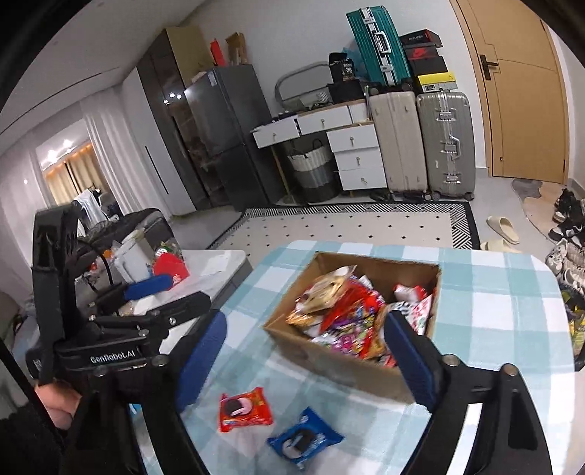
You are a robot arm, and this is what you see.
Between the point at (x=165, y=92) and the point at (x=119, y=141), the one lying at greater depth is the point at (x=119, y=141).
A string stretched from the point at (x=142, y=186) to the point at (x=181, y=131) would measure 4 feet.
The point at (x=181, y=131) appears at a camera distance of 9 feet.
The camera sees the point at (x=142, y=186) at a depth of 11 feet.
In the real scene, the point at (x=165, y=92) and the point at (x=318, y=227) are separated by 9 feet, point to point.
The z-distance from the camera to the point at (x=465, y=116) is 3 feet.
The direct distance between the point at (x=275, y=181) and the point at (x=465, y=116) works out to 6 feet.
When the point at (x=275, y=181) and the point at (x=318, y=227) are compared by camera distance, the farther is the point at (x=275, y=181).
